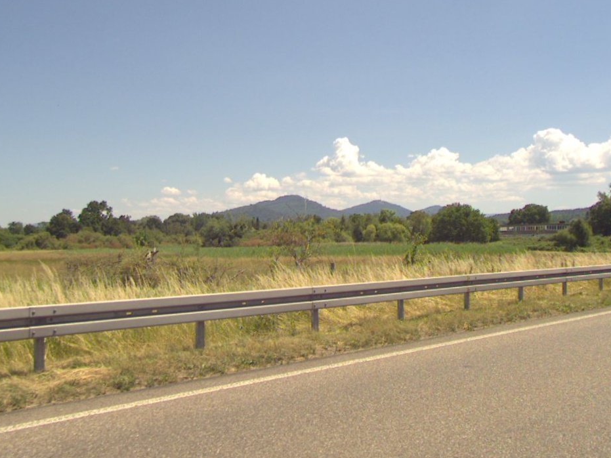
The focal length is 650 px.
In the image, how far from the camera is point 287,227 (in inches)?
1007

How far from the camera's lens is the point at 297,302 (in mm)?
8701

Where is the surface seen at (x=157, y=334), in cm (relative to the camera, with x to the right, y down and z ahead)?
(-214, 146, 918)

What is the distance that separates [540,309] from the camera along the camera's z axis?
1237 centimetres

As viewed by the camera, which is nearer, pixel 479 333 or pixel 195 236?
pixel 479 333

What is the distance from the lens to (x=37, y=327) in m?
6.07

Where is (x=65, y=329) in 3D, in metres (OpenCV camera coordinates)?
(-2.40, 0.96, 6.30)

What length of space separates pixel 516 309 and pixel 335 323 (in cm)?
378

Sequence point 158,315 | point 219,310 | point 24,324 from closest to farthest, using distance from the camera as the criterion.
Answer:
point 24,324 → point 158,315 → point 219,310

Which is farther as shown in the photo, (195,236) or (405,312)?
(195,236)

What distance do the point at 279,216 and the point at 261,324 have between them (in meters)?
15.1

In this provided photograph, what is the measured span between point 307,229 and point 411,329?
1543 centimetres

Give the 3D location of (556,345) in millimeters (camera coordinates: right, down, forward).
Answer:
(3208, 1454, 8861)

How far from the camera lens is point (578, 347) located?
8767 mm

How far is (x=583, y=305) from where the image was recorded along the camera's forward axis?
13282 mm

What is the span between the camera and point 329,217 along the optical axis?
26.3m

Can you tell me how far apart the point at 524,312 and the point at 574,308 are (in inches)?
61.7

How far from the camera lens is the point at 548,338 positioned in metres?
9.43

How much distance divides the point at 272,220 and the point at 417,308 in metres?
12.7

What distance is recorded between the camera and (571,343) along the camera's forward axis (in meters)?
9.07

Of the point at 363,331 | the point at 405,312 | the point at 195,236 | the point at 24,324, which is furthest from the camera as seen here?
the point at 195,236

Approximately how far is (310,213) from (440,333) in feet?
53.8

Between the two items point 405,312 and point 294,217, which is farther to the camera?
point 294,217
